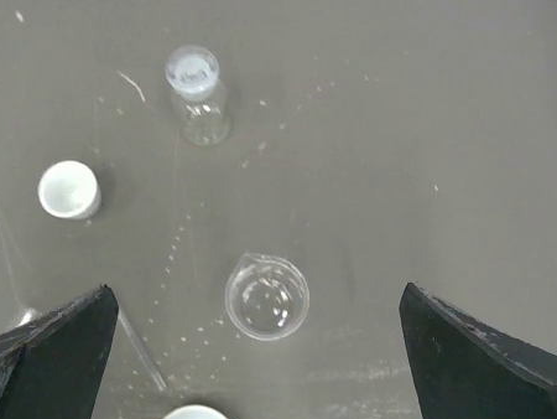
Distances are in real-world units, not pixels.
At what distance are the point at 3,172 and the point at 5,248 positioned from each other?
0.226 ft

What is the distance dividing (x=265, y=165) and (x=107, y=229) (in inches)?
5.82

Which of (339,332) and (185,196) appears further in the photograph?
(185,196)

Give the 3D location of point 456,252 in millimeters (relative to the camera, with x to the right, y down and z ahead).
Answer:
(152, 37, 416)

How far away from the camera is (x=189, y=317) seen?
393 mm

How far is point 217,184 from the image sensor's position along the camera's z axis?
0.426m

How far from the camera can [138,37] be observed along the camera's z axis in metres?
0.465

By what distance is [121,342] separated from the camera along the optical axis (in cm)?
38.6

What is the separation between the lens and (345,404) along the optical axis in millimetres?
378

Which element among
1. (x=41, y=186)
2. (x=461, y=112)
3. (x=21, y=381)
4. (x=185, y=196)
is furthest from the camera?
(x=461, y=112)

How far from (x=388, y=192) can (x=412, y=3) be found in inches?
7.86

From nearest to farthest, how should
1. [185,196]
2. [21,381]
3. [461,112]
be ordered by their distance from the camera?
[21,381] < [185,196] < [461,112]

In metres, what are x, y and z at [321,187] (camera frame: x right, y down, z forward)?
(0.037, -0.019, 0.428)

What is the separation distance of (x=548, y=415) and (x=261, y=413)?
1.091 ft

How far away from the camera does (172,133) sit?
17.28 inches

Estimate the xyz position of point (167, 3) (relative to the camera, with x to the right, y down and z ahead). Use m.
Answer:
(-0.108, -0.200, 0.477)

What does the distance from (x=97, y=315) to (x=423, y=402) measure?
0.302ft

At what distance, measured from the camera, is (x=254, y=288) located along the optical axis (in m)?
0.400

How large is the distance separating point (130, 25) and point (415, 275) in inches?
13.85

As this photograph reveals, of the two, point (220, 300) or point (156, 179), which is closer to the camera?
point (220, 300)

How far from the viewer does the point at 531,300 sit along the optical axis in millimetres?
407

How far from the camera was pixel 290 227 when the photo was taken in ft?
1.370
